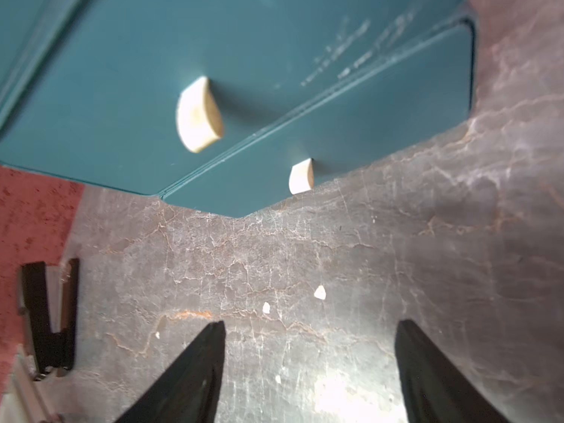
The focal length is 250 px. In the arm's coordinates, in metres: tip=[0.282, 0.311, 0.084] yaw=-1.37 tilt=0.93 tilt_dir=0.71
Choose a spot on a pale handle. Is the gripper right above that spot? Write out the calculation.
Pale handle: pixel (200, 114)
Spot straight below the gripper: (372, 316)
Offset right in the picture ≈ -0.013 m
Offset up in the picture ≈ 0.070 m
Picture right, in the arm's axes = (cos(yaw), sin(yaw)) = (cos(-1.37), sin(-1.37)) = (0.199, -0.980)
Picture up, in the arm's axes = (-sin(yaw), cos(yaw)) = (0.980, 0.199)
Move = offset right * picture right + offset up * picture up = -0.013 * (0.199, -0.980) + 0.070 * (0.980, 0.199) = (0.066, 0.027) m
Goal = tip + move = (0.282, 0.311) + (0.066, 0.027) = (0.348, 0.338) m
Distance to move = sqrt(0.066^2 + 0.027^2) = 0.071 m
Lined up (within 0.02 m)? 0.071 >= 0.02, so no
